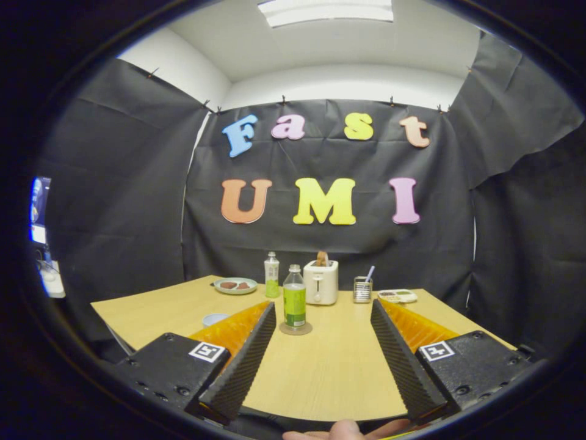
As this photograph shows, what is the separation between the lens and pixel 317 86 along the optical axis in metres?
1.280

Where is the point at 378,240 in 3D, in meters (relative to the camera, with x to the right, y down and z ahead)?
(0.437, 0.122, 0.946)

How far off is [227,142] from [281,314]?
1284 millimetres

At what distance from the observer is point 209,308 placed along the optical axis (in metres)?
0.592

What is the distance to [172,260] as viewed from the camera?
110.0 centimetres

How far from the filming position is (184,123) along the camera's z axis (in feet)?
3.737

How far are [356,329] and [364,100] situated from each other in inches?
61.46

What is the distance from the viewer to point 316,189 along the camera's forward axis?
108.0 centimetres

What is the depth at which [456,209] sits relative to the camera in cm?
81.9

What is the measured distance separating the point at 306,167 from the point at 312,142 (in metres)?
0.204

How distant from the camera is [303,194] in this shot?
1.092 meters

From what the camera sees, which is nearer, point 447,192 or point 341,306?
point 341,306

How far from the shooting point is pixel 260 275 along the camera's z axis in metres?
1.061

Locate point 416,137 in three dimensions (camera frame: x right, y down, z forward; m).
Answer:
(0.761, -0.625, 0.967)

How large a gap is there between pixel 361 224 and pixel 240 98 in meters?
1.650

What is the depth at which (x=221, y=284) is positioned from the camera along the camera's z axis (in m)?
0.844

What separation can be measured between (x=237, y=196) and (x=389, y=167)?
36.08 inches

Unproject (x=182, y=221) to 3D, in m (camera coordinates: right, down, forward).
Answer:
(-0.779, 0.007, 1.212)

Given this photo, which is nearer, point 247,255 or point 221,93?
point 247,255

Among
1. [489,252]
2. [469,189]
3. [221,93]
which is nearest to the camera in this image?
[489,252]

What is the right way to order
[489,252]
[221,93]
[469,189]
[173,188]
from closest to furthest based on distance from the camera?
1. [489,252]
2. [469,189]
3. [173,188]
4. [221,93]

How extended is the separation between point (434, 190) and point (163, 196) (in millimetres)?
1665
